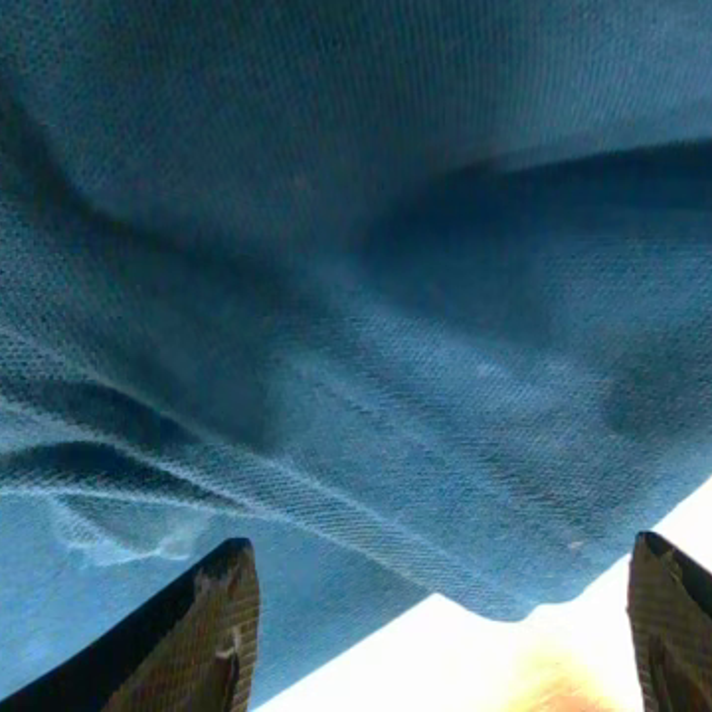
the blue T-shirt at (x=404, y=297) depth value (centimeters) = 12.7
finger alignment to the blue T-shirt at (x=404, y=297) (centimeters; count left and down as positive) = [0.7, -2.8]
